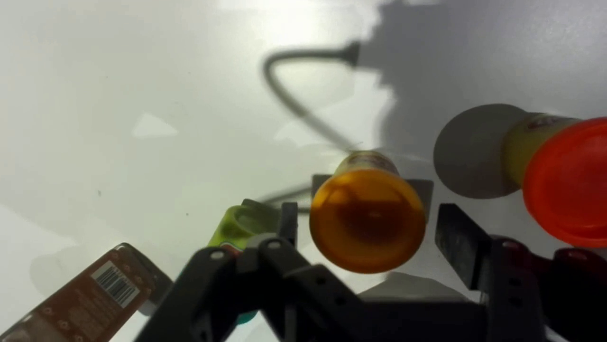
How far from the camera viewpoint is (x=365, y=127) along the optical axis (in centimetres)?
19.6

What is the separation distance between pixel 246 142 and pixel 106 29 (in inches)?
4.03

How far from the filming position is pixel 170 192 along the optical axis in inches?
9.21

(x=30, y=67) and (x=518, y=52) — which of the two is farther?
(x=30, y=67)

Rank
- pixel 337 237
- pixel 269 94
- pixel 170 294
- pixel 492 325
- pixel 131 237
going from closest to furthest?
1. pixel 492 325
2. pixel 170 294
3. pixel 337 237
4. pixel 269 94
5. pixel 131 237

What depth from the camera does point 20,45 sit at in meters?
0.214

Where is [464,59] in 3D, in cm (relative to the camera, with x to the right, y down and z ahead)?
(8.0, -5.7, 17.5)

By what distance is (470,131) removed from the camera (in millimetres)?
186

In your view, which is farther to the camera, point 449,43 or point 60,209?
point 60,209

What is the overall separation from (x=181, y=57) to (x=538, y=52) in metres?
0.186

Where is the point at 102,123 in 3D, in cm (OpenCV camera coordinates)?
(-13.1, -3.2, 22.5)

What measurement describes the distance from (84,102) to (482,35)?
23.4 cm

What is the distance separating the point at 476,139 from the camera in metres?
0.187

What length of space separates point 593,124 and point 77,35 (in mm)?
261

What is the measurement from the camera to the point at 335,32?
0.181m

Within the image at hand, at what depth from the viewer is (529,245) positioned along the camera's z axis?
0.662 ft

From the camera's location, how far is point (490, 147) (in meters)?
0.187
